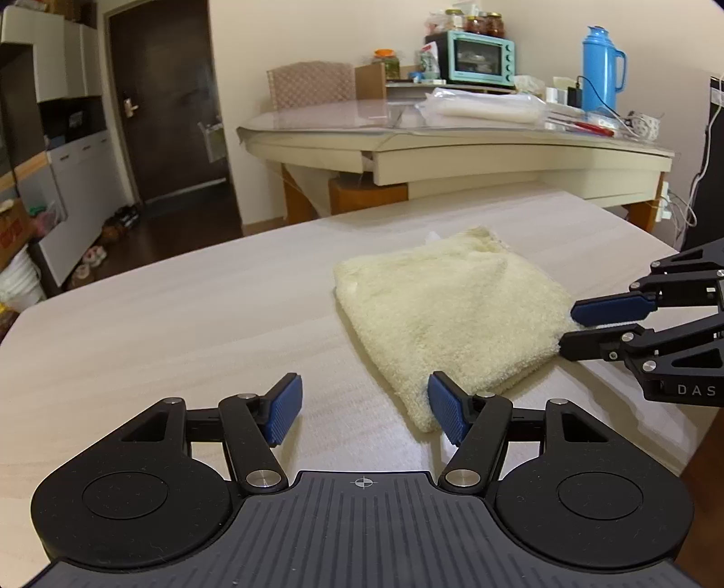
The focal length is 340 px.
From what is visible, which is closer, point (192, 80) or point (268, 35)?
point (268, 35)

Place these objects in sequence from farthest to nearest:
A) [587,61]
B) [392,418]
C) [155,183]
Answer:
[155,183] > [587,61] > [392,418]

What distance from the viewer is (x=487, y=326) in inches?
7.43

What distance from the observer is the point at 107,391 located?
0.179 metres

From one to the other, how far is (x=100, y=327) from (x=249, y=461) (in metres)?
0.275

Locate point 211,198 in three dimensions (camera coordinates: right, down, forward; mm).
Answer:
(-1251, -838, 2534)

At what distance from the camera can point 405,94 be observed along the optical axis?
1.546m

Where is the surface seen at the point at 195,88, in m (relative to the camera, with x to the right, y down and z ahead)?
(-1.508, -1.902, 2.342)

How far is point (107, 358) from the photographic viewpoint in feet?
0.676

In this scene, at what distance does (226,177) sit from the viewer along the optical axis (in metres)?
2.747

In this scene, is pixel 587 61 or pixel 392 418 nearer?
pixel 392 418

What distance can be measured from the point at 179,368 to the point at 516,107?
547mm

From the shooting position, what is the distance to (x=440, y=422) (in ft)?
0.401

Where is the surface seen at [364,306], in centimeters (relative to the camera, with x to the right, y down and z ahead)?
(0.1, 0.5, 21.6)

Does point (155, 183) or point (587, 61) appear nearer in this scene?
point (587, 61)

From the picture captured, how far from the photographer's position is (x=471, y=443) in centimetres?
7.4

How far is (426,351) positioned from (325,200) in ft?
1.220

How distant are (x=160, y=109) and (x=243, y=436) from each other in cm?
341.0

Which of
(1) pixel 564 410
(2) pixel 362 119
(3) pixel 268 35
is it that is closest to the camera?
(1) pixel 564 410

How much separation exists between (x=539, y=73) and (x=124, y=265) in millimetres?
2665

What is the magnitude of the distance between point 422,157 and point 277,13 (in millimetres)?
1612

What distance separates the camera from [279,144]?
43.7 centimetres

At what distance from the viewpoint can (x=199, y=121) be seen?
8.225 ft
